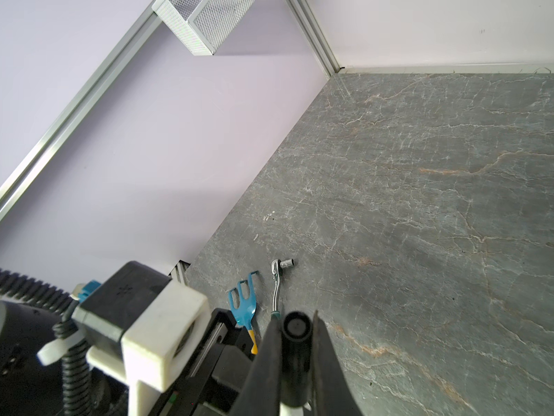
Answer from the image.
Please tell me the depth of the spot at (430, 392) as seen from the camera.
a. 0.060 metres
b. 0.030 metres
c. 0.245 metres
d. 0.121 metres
c.
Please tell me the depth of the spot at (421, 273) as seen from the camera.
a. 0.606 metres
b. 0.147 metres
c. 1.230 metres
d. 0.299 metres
d.
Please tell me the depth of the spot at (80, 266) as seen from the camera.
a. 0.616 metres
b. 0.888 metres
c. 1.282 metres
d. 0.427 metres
a.
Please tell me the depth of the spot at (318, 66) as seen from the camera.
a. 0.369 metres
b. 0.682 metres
b.
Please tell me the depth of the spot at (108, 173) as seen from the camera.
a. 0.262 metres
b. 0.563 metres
b.
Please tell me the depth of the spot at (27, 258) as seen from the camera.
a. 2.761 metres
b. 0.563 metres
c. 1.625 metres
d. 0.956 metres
b.
